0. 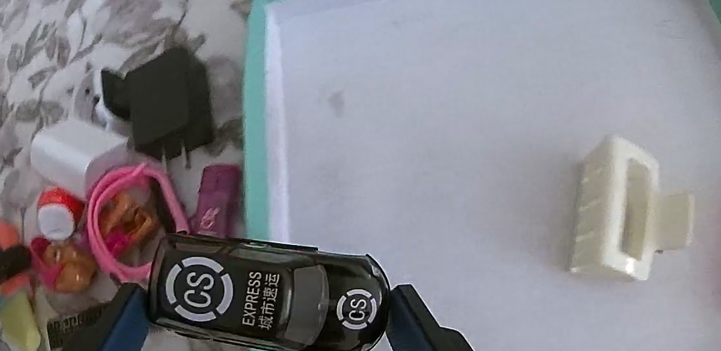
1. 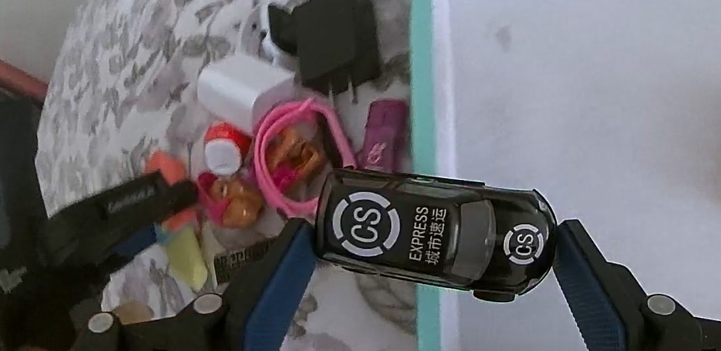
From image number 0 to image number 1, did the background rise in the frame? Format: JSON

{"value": "yes"}

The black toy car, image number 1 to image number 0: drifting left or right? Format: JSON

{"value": "left"}

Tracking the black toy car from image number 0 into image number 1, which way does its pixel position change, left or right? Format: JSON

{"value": "right"}

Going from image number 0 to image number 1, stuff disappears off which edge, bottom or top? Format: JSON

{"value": "top"}

